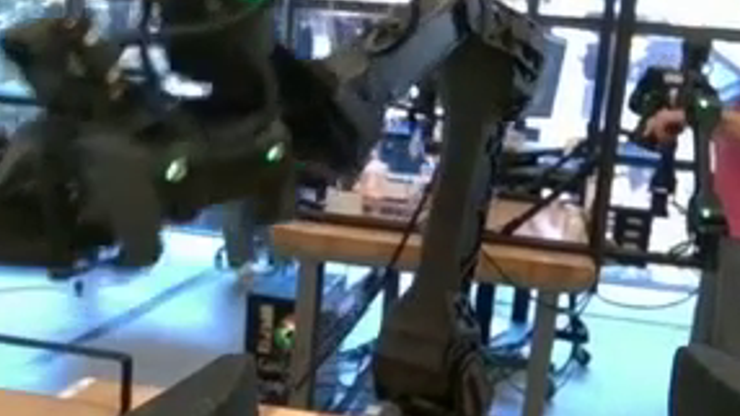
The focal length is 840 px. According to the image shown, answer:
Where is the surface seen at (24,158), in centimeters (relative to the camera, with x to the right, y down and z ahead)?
(-14.2, -2.0, 34.9)

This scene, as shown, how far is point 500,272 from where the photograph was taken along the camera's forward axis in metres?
1.929

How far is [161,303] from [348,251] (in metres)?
2.164

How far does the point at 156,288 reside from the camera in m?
4.162

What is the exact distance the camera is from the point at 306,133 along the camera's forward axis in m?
0.479

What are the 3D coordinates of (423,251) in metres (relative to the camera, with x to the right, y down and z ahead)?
(0.043, 0.036, 0.676)

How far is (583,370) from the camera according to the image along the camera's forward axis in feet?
11.736

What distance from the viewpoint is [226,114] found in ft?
1.424

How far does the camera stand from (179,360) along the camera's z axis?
3.211 meters

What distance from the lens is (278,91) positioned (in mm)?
459

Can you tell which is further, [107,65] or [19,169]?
[107,65]

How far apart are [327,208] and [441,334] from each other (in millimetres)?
1601

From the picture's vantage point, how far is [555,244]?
2.091m

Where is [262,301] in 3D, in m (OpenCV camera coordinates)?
(-0.360, 0.315, 2.814)

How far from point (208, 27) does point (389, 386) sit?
36.7 centimetres

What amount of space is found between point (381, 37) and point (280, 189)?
15.7cm

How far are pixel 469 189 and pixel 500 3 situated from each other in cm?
14.5

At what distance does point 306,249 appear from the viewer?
2.031m

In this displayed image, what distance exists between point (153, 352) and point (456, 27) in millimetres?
2907
